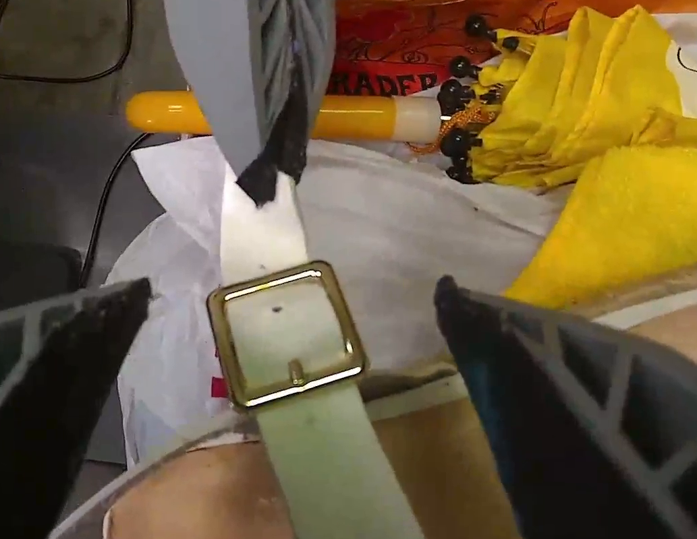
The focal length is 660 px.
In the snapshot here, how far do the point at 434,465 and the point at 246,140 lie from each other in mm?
88

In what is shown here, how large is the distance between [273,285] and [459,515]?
0.233 ft

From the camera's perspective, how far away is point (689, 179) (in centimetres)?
20.8

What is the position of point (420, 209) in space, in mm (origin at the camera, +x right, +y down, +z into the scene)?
(24, -18, 212)

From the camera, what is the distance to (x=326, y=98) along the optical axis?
0.814 ft

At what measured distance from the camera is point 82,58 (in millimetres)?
1133

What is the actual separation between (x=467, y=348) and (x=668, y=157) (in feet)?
0.472

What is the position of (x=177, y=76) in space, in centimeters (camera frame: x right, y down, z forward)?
(-30.6, -33.8, 112.3)

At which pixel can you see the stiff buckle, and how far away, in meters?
(286,335), 0.138 meters

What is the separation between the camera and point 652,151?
0.217m

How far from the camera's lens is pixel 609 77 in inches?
9.34

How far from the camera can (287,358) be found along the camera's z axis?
0.136m

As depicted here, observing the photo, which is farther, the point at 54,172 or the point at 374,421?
the point at 54,172

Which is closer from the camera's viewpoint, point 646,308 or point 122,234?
point 646,308

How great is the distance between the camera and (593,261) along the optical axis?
0.194 metres

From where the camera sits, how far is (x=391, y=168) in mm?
216

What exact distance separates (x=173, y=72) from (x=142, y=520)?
3.509 ft

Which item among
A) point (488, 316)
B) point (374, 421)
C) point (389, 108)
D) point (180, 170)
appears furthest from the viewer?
point (389, 108)
